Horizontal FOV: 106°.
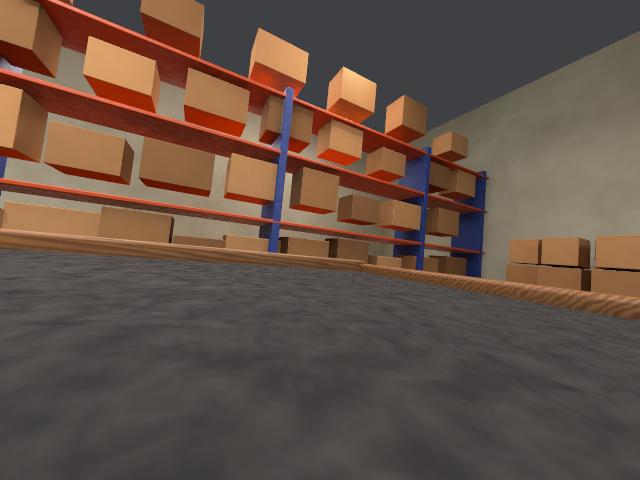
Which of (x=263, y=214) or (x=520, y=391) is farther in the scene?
(x=263, y=214)

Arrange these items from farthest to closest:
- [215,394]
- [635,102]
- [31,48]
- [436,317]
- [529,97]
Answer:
[529,97] → [635,102] → [31,48] → [436,317] → [215,394]

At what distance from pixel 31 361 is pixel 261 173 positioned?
1.96 m

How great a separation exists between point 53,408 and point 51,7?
2.47 m

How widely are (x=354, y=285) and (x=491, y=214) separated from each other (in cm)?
351.5

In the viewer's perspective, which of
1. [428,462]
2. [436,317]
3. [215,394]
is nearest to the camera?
[428,462]

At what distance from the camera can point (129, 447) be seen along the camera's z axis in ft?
0.37

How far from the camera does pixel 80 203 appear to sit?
3.01m

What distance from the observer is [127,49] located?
1.72 meters

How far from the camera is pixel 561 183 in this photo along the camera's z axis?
281.3cm

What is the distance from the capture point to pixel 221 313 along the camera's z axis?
0.35 m

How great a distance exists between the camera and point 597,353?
1.081ft

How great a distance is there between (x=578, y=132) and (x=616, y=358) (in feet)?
12.34

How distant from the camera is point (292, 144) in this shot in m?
2.29

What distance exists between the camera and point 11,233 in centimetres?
97.9

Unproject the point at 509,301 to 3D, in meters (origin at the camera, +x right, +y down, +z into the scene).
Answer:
(0.644, 0.209, 0.821)

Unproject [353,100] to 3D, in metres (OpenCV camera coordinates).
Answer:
(0.332, -1.381, 2.392)

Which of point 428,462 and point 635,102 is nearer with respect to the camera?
point 428,462

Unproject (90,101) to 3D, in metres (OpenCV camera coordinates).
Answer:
(-1.448, -0.874, 1.524)

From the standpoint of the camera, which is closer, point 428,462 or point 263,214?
point 428,462

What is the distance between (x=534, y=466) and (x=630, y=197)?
3702 millimetres

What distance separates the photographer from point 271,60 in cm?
200.9

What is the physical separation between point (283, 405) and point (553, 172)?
402.8cm
